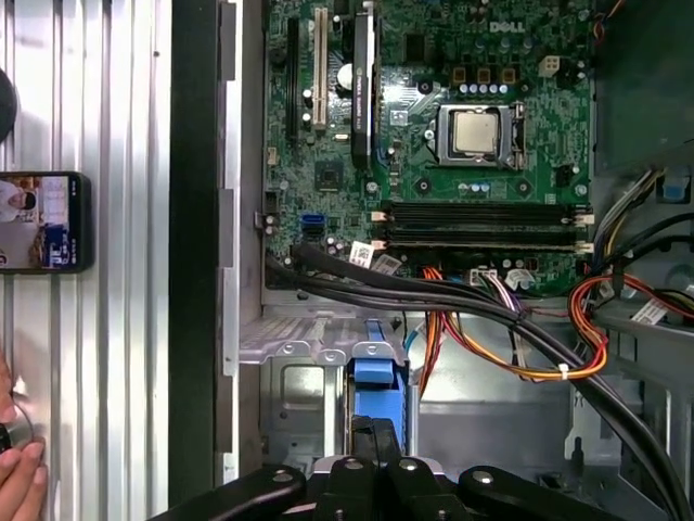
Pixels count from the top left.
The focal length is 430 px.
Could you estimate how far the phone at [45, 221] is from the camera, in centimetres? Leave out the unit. 33.2
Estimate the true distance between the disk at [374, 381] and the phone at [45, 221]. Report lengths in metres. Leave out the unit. 0.302
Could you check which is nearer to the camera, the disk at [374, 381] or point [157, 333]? disk at [374, 381]
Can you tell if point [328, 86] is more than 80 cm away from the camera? No.
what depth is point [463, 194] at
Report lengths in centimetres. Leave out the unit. 32.1
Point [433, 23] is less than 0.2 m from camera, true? No.
